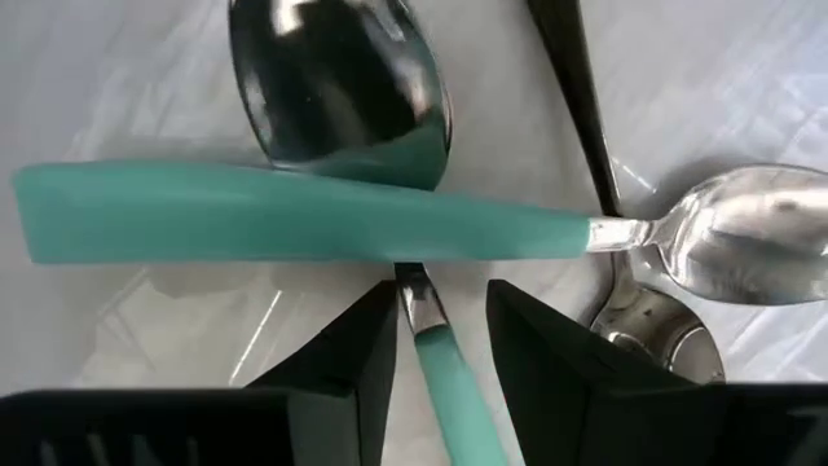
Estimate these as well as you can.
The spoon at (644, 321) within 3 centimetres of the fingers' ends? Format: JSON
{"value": false}
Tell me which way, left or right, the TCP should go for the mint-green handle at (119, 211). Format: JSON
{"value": "left"}
